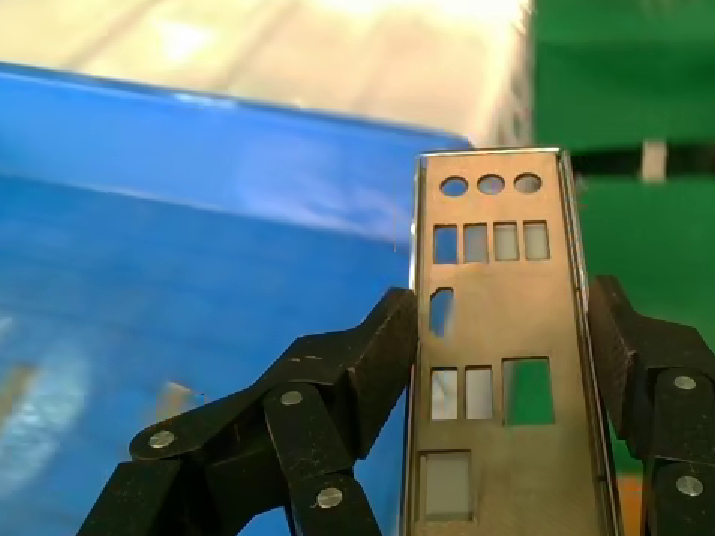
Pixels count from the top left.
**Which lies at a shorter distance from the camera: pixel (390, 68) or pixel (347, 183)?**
pixel (347, 183)

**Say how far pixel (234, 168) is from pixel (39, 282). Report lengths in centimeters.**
about 11.6cm

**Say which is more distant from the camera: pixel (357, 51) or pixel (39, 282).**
pixel (357, 51)

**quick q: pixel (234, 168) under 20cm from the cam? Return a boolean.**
false

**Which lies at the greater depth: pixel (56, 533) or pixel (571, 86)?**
pixel (571, 86)

